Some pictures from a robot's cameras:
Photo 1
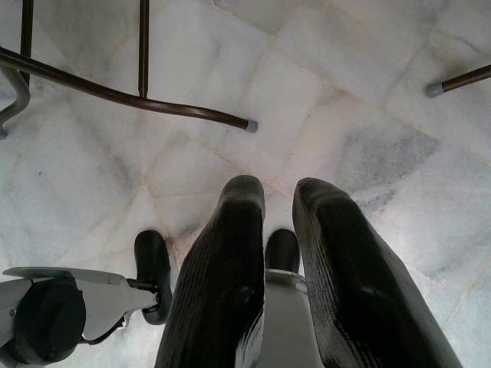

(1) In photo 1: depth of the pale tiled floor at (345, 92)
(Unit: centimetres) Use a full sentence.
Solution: The pale tiled floor at (345, 92) is at a depth of 65.8 centimeters.
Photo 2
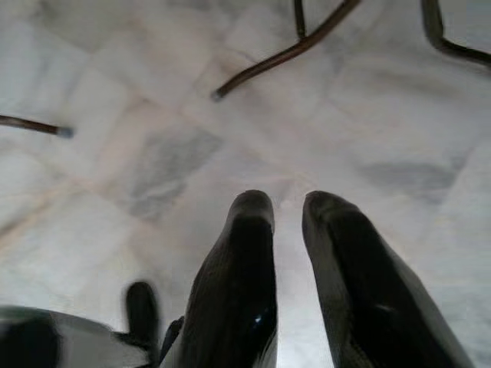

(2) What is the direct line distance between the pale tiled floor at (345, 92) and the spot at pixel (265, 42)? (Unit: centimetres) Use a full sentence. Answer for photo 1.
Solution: The pale tiled floor at (345, 92) and the spot at pixel (265, 42) sit about 21.3 centimeters from each other.
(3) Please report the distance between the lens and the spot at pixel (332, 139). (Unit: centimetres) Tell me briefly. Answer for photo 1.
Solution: The spot at pixel (332, 139) sits 65.0 centimeters from the camera.
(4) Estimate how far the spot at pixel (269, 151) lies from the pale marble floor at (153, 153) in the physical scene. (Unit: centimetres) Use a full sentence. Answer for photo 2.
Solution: The real-world distance between the pale marble floor at (153, 153) and the spot at pixel (269, 151) is approximately 27.0 centimeters.
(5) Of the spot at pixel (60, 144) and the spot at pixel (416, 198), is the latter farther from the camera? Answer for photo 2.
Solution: No.
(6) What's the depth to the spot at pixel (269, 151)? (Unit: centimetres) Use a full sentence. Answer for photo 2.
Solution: From the lens, the spot at pixel (269, 151) is about 68.1 centimeters away.
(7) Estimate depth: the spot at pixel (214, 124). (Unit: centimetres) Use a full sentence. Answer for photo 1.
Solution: Seen from the camera, the spot at pixel (214, 124) lies at a depth of 68.7 centimeters.
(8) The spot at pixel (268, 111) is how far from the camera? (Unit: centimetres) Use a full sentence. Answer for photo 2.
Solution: The camera sees the spot at pixel (268, 111) at a depth of 71.1 centimeters.
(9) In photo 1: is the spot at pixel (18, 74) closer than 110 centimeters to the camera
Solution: Yes.
